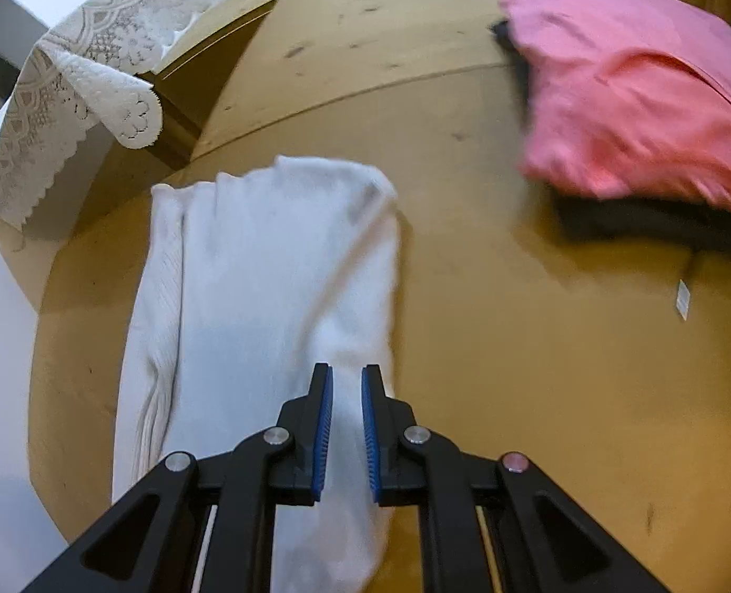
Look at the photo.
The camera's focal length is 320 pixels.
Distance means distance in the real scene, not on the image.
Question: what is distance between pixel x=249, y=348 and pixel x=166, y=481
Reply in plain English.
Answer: Somewhere around 165 millimetres.

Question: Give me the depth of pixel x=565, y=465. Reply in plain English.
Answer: Maybe 159 millimetres.

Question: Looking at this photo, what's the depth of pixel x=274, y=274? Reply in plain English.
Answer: The depth is 235 millimetres.

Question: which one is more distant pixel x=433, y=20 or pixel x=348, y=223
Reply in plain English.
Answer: That's pixel x=433, y=20.

